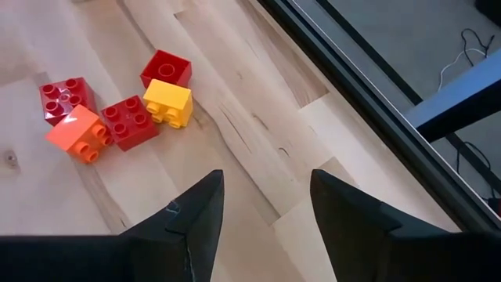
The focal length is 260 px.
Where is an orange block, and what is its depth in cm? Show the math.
Pixel: (81, 135)
Edge pixels: (64, 119), (99, 154)
Span in the image = sqrt((99 - 64)^2 + (154 - 119)^2) = 49 px
True span ≈ 3.5 cm
Distance from the camera = focal length * true span / span in the image = 260 * 3.5 / 49 = 18.6 cm
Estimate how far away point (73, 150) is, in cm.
17.6
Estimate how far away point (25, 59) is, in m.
0.23
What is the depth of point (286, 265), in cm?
19.0
